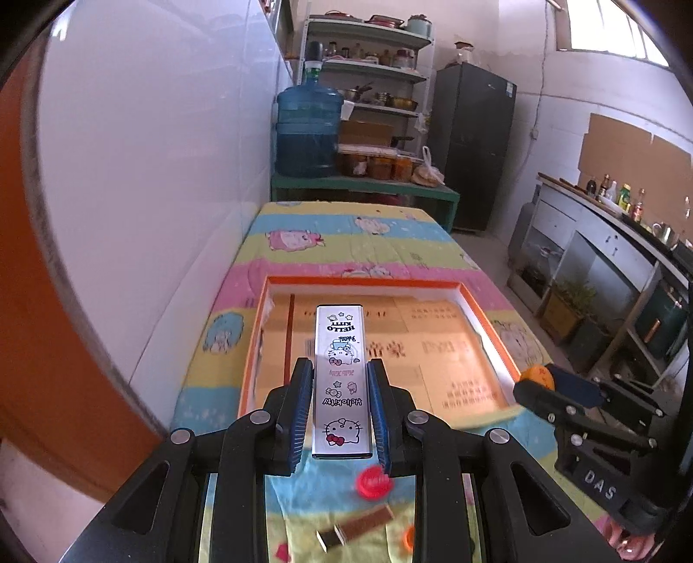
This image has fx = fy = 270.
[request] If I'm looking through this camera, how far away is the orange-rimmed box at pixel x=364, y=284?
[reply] Somewhere near 15.2 inches.
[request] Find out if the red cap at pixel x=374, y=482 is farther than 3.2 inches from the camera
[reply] yes
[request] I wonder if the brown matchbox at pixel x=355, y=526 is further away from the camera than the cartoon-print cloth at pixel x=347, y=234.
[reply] no
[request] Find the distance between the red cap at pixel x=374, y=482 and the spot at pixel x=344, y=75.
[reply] 99.0 inches or so.
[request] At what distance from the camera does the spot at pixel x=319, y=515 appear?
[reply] The camera is 6.4 inches from the spot at pixel x=319, y=515.
